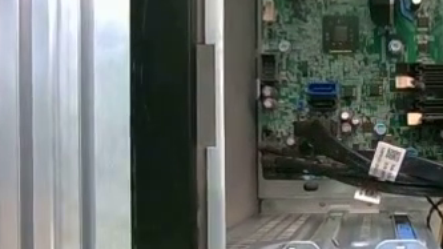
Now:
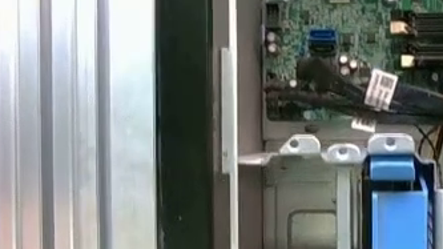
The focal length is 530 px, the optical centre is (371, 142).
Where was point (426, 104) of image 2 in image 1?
[436, 176]
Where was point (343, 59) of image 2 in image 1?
[345, 115]
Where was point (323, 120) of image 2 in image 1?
[323, 179]
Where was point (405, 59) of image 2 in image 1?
[411, 117]
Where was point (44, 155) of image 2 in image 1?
[24, 213]
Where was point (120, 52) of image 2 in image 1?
[106, 103]
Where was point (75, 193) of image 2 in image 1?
out of view
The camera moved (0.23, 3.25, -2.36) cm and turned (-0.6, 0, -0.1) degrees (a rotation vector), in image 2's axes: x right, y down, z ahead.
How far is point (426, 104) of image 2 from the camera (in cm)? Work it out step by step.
Match in image 1: (436, 176)
Lens distortion: small
With the camera's turn undone = (436, 176) rotated by (0.6, 0, 0.1) degrees = (436, 171)
Disparity in y = 171 − 104 = 67 px
Pixels from centre = 171 − 142 = 29 px
Depth = (focal length × move down − pixels from centre × move ahead) ÷ disparity = (530 × 3.25 − 29 × (-2.36)) ÷ 67 = (1722.5 − (-68.44)) ÷ 67 = 1790.94 ÷ 67 = 26.7 cm
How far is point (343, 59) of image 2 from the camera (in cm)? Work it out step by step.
Match in image 1: (345, 115)
Lens distortion: small
With the camera's turn undone = (345, 115) rotated by (0.6, 0, 0.1) degrees = (345, 109)
Disparity in y = 109 − 59 = 50 px
Pixels from centre = 109 − 142 = -33 px
Depth = (focal length × move down − pixels from centre × move ahead) ÷ disparity = (530 × 3.25 − (-33) × (-2.36)) ÷ 50 = (1722.5 − 77.88) ÷ 50 = 1644.62 ÷ 50 = 32.9 cm
